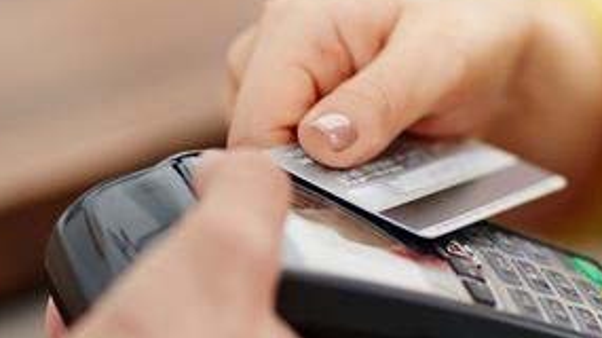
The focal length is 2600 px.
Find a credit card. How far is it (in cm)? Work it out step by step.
Location: (427, 182)
Edges: (273, 159), (565, 186)
Size in the image = sqrt((565 - 273)^2 + (186 - 159)^2) = 293 px
Real size ≈ 7.4 cm
Distance = focal length * real size / size in the image = 2600 * 7.4 / 293 = 65.7 cm
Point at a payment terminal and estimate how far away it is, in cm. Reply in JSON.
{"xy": [412, 307], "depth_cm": 58.2}
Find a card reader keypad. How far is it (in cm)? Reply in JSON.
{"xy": [546, 288], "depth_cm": 62.7}
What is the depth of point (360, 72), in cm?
67.6
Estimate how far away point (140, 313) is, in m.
0.549
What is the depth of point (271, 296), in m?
0.566
